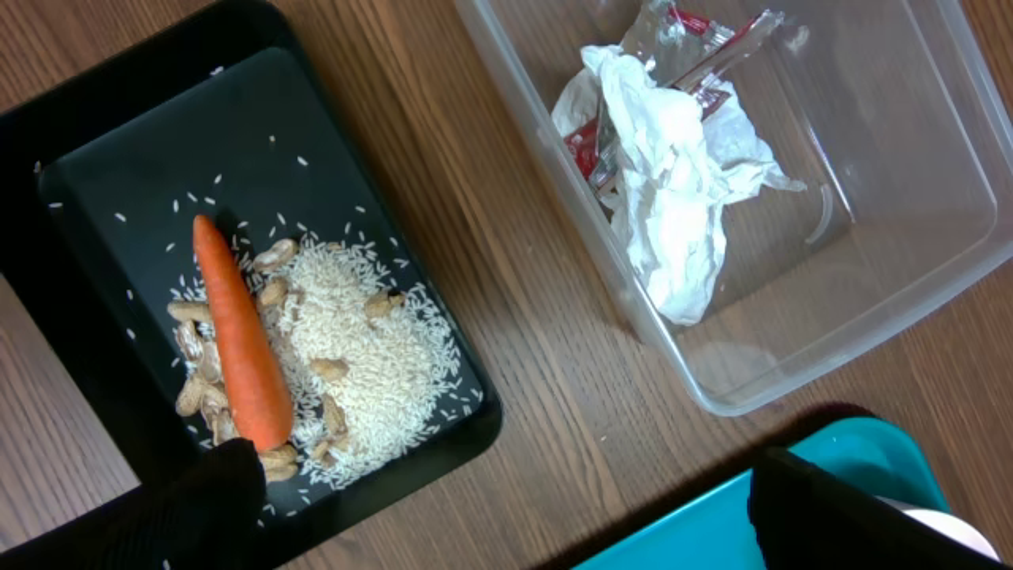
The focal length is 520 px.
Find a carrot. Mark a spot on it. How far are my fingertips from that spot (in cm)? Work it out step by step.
Where the fingertips would meet: pixel (504, 468), depth ~ 9.5 cm
Carrot: pixel (250, 372), depth ~ 28.1 cm
Forward = object depth - fingertip depth = 28.1 - 9.5 = 18.6 cm
Right of the fingertips ~ -14.1 cm
Down from the fingertips ~ 1.3 cm
Total distance = sqrt(forward**2 + right**2 + down**2) = sqrt(18.6**2 + (-14.1)**2 + 1.3**2) = 23.4 cm
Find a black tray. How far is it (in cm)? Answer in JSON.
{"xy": [124, 141], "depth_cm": 29.1}
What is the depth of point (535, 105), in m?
0.22
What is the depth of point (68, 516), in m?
0.30
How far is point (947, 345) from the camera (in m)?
0.34
